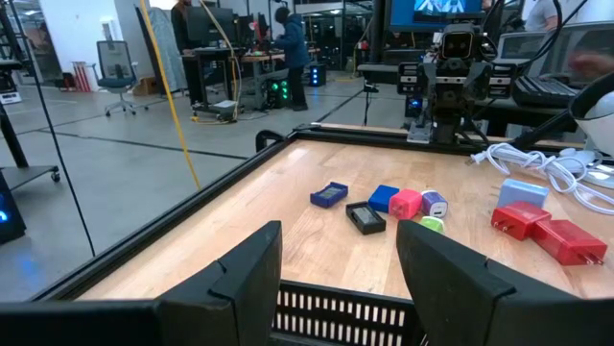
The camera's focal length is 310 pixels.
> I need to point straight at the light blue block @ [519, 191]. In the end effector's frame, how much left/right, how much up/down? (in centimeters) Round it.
Right by 28 cm and down by 11 cm.
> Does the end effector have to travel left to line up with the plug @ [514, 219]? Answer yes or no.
No.
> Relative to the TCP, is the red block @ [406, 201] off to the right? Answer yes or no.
Yes.
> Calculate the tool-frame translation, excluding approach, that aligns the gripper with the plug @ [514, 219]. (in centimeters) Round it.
Right by 26 cm and down by 14 cm.
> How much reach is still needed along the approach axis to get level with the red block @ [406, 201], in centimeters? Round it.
Around 31 cm.
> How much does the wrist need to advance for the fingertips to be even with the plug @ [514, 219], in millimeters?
Around 265 mm.
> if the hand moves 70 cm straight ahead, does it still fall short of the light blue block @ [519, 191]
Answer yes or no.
No.
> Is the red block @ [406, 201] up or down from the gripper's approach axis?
Down.
